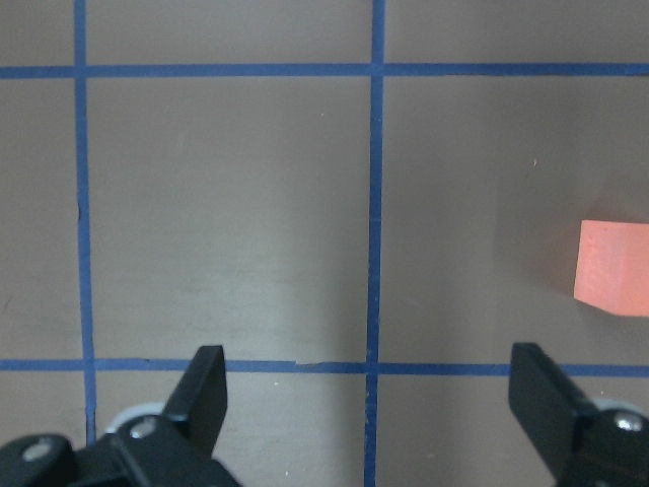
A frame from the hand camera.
The orange block sits 0.257 m from the gripper's fingertips.
